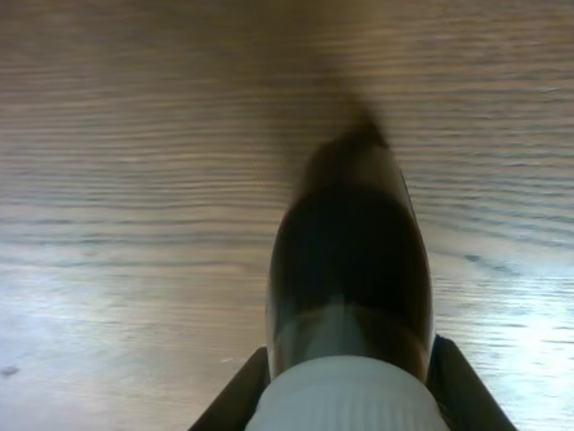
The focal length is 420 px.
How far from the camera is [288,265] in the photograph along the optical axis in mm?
90

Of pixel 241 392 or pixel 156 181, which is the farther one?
pixel 156 181

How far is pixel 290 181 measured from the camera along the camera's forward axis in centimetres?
15.1

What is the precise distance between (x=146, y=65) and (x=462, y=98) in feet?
0.351

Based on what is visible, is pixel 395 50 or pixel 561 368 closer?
pixel 395 50

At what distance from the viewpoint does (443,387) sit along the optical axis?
0.071 meters

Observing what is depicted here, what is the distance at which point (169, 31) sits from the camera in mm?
143

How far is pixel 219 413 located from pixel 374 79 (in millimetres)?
106

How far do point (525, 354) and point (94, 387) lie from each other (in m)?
0.201

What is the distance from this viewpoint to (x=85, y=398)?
222mm

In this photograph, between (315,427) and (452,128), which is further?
(452,128)

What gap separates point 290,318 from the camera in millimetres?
78

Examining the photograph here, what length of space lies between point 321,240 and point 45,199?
5.59 inches

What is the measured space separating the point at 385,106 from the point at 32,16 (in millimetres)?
126

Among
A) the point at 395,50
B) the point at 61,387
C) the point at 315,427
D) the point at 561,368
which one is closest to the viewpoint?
the point at 315,427

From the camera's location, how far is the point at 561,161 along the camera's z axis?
0.124 m

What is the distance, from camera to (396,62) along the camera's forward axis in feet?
0.419

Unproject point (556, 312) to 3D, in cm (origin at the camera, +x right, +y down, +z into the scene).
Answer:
(9.8, 3.6, 14.2)

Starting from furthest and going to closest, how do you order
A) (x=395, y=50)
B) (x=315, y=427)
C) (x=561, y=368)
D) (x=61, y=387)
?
(x=61, y=387), (x=561, y=368), (x=395, y=50), (x=315, y=427)

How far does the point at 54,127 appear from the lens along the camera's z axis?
16.8 cm

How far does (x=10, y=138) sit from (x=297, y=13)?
0.409ft

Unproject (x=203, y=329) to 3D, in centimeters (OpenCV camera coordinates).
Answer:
(-3.6, 5.0, 18.7)

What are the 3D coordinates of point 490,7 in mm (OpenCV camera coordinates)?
(59, -61, 115)
